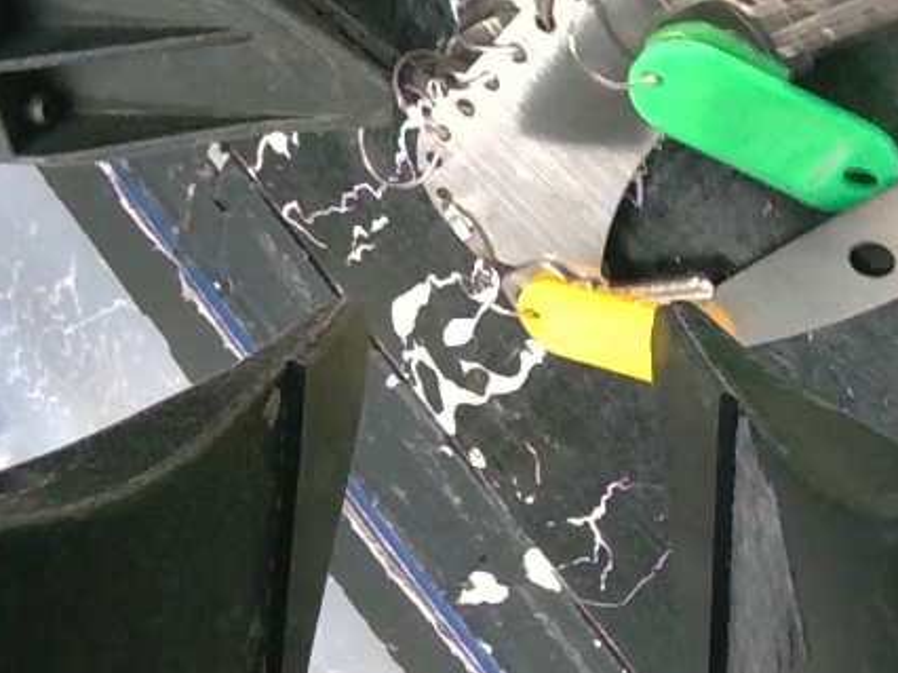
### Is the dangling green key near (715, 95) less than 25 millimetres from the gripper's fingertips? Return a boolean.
false

